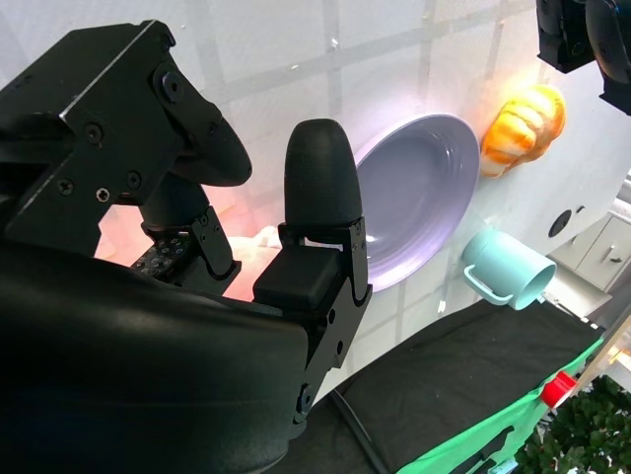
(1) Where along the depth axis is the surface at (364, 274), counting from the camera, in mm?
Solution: roughly 145 millimeters
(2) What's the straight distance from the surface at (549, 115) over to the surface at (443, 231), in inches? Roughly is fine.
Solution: roughly 6 inches
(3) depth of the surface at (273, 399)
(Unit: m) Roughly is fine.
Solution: roughly 0.08 meters
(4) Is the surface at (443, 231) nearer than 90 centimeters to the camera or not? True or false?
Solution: true
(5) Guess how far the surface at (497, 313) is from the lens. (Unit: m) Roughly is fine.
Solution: roughly 0.99 meters
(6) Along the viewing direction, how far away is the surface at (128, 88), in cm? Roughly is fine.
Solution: roughly 8 centimeters
